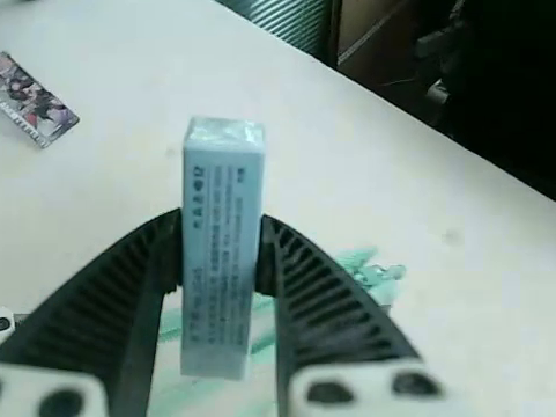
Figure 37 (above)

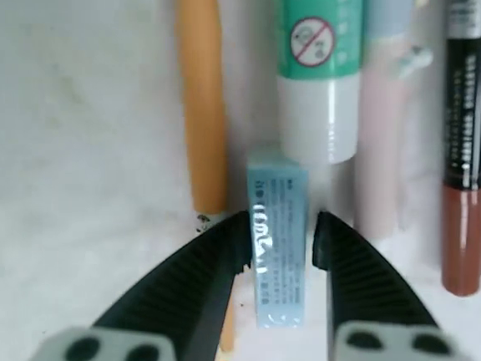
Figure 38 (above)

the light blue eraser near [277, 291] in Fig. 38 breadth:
20 millimetres
